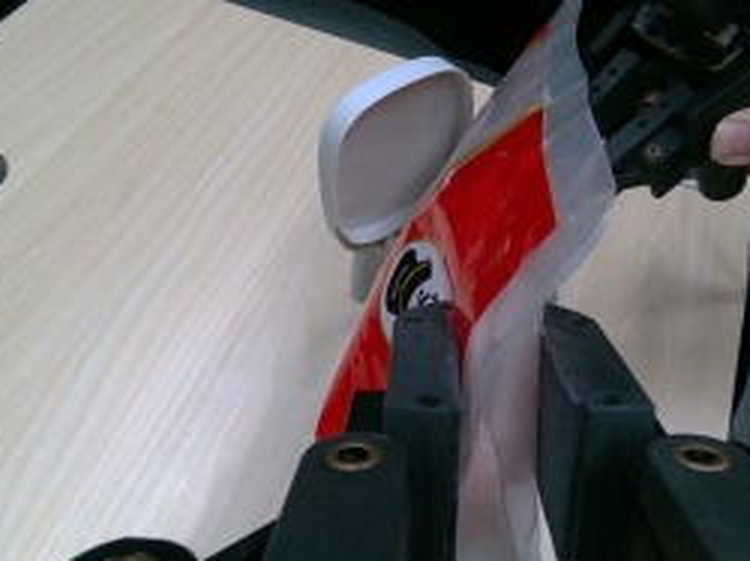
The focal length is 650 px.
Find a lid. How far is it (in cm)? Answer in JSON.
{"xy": [397, 124], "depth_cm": 26.7}
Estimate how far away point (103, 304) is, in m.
0.389
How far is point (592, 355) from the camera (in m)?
0.096
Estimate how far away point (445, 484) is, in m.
0.086
